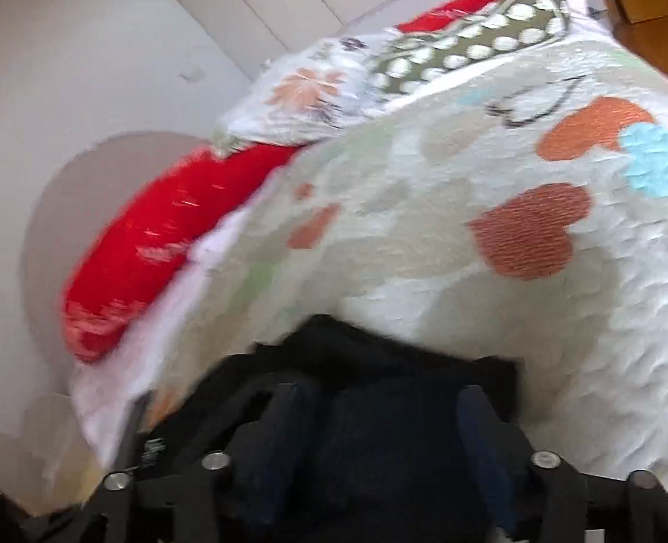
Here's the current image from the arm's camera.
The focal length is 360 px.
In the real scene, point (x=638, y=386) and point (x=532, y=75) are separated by 42.3 cm, point to point.
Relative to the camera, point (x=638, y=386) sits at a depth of 10.8 cm.
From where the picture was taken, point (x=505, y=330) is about 18.0 cm away.
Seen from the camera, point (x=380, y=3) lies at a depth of 164.3 cm.
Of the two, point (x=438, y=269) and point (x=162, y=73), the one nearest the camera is point (x=438, y=269).
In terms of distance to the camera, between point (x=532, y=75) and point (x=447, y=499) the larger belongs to point (x=532, y=75).
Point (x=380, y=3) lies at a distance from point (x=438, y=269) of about 210.9 cm.
